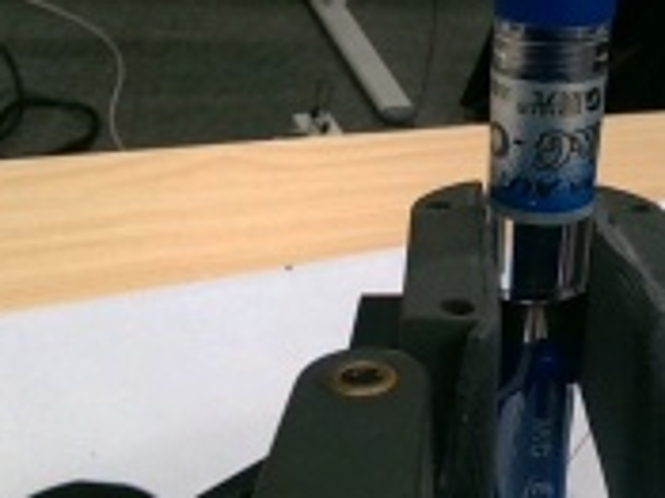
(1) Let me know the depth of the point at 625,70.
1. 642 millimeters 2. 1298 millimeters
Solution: 2
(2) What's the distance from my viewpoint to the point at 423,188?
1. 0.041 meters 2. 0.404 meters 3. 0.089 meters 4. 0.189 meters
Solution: 2
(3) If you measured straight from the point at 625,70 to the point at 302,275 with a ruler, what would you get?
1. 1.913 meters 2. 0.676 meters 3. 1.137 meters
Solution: 3
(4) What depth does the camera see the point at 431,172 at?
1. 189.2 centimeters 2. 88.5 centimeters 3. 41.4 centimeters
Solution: 3
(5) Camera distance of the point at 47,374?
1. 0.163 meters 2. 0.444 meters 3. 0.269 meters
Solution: 3
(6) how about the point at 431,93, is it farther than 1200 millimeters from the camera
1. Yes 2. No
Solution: 1
